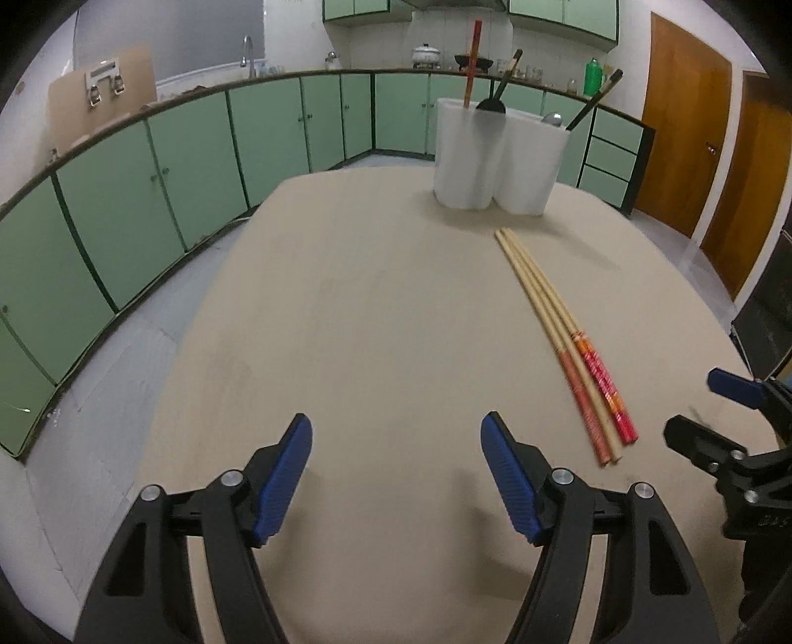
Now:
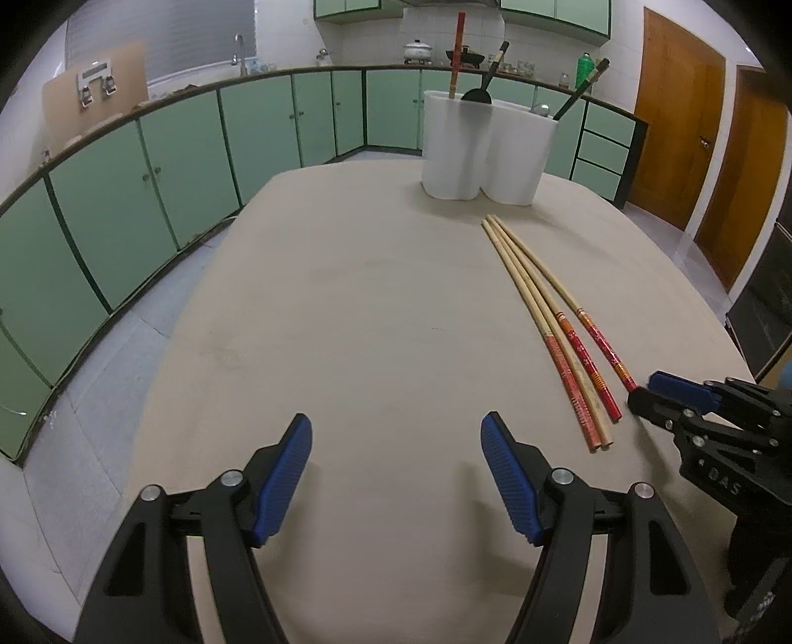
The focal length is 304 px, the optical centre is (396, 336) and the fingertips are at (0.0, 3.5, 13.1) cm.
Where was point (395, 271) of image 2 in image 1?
[407, 282]
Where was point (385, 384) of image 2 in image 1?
[392, 394]
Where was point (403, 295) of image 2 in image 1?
[415, 307]
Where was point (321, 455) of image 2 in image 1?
[321, 463]
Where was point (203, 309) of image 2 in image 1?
[213, 316]
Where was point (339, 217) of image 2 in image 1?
[351, 225]
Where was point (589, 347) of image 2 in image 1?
[603, 363]
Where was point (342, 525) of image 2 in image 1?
[341, 531]
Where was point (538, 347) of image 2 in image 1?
[549, 361]
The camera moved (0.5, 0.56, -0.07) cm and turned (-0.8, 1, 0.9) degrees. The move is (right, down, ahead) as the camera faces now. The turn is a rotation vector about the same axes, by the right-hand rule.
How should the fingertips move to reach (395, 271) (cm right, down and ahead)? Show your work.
Match in image 1: (407, 282)
Lens distortion: small
With the camera's turn undone = (407, 282) rotated by (0.8, -1, -0.9) degrees = (401, 278)
Shift in y = 278 - 271 = 7 px, too small to triangulate
Depth by eye: about 22.5 cm
Right of the camera = (x - centre x) * depth / focal length = (395 - 396) * 22.5 / 304 = -0.1 cm
Down from the camera = (y - centre y) * depth / focal length = (271 - 336) * 22.5 / 304 = -4.8 cm
From the fingertips = (right, down, depth) - fingertips = (-0.1, -4.8, 22.5) - (0.0, 3.5, 13.1) = (-0.1, -8.3, 9.4) cm
Would the fingertips close on that exact spot? no
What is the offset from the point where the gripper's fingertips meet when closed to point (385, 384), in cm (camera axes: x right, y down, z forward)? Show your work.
Match in image 1: (392, 394)
Lens distortion: small
With the camera's turn undone = (392, 394) rotated by (0.8, -1, -0.9) degrees = (388, 390)
Shift in y = 390 - 384 = 6 px, too small to triangulate
Depth by eye: about 16.0 cm
Right of the camera = (x - centre x) * depth / focal length = (385 - 396) * 16.0 / 304 = -0.6 cm
Down from the camera = (y - centre y) * depth / focal length = (384 - 336) * 16.0 / 304 = 2.5 cm
From the fingertips = (right, down, depth) - fingertips = (-0.6, 2.5, 16.0) - (0.0, 3.5, 13.1) = (-0.6, -1.0, 2.9) cm
Would the fingertips close on that exact spot? no
